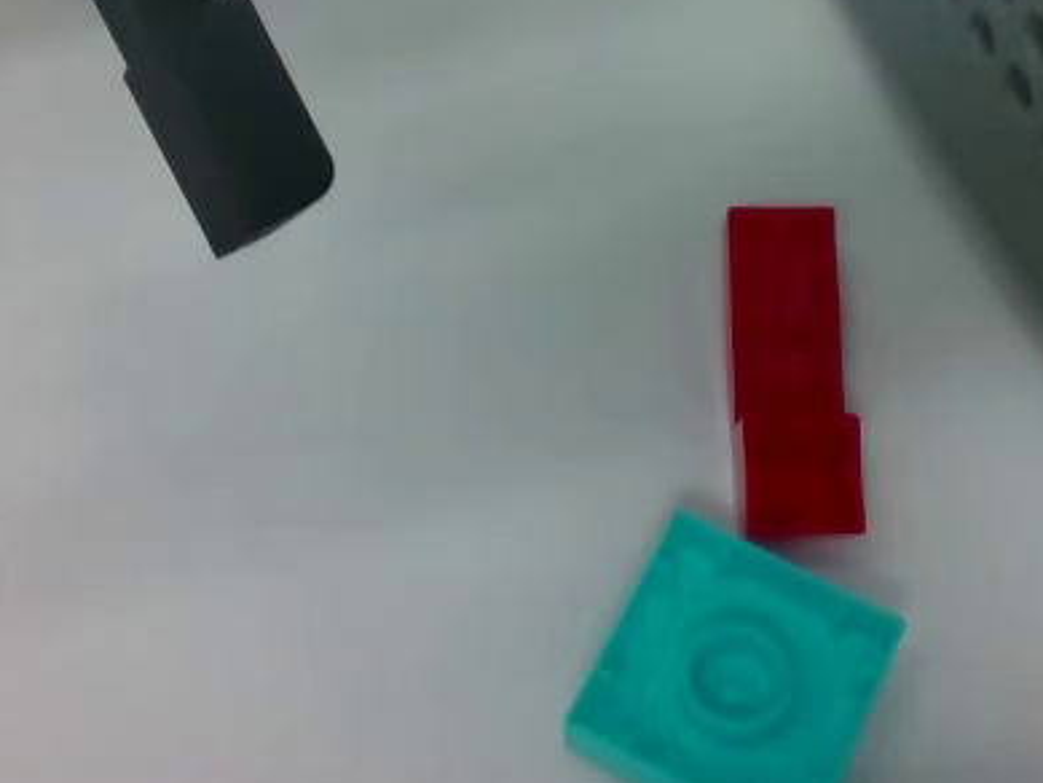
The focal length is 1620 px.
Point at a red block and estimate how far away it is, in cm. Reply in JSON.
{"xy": [789, 368], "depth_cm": 22.1}
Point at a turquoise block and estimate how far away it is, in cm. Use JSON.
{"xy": [741, 677], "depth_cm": 19.8}
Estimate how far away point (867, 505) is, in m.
0.221
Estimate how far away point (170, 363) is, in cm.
23.2
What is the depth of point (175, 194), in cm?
24.8
